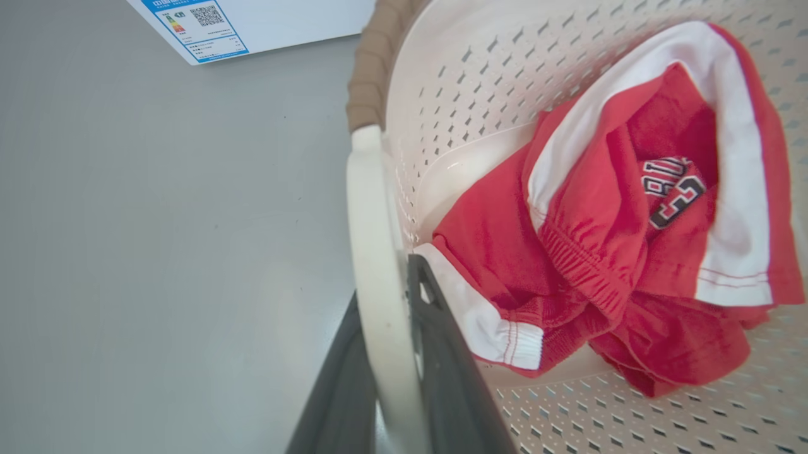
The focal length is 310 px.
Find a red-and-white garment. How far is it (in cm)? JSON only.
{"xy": [613, 246], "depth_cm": 14.6}
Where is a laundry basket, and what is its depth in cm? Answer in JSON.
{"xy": [469, 64], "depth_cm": 13.0}
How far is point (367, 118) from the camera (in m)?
0.08
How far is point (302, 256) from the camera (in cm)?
22.4
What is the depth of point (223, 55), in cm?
21.8
